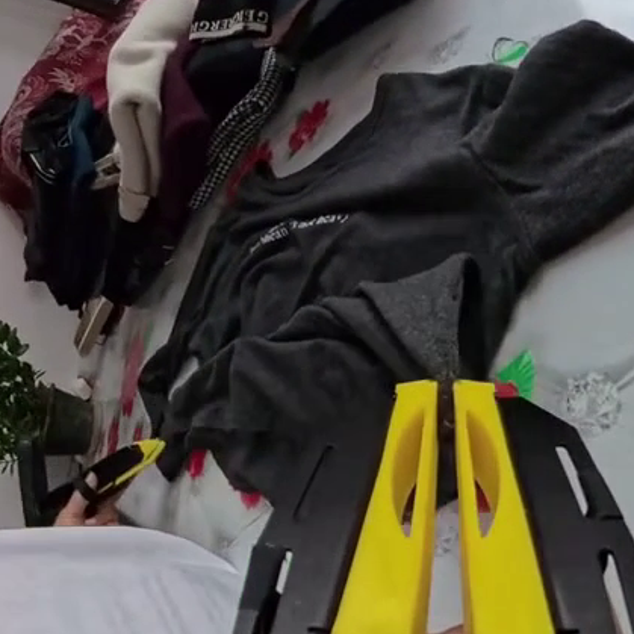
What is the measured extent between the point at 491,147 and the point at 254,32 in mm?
346

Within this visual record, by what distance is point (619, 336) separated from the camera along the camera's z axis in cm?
16.8

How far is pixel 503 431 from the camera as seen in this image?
0.285 ft

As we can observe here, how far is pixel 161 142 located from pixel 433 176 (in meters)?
0.52

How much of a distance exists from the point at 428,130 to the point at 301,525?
321mm

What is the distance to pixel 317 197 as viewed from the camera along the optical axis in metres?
0.42

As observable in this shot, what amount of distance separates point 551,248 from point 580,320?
0.146 feet

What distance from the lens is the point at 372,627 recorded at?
0.177 feet

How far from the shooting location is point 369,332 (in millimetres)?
267

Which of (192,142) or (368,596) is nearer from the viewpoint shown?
(368,596)

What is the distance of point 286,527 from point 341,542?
0.01m

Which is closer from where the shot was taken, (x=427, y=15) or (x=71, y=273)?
(x=427, y=15)

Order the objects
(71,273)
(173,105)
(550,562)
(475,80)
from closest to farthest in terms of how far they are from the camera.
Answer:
(550,562) < (475,80) < (173,105) < (71,273)

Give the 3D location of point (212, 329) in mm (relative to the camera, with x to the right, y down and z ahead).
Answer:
(-136, 13, 555)

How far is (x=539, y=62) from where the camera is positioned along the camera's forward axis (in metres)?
0.21

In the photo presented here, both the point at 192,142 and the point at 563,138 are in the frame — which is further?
the point at 192,142

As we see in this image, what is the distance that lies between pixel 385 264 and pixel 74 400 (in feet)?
3.81

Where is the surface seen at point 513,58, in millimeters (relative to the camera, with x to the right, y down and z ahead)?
(139, -212, 282)

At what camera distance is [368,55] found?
47.0 cm

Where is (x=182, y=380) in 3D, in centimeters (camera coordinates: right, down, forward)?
(-20.4, 8.8, 62.8)

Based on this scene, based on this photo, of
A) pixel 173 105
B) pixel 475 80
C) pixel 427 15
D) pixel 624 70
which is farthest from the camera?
pixel 173 105

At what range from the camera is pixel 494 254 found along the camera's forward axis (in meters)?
0.24

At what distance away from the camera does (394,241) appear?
31.3cm
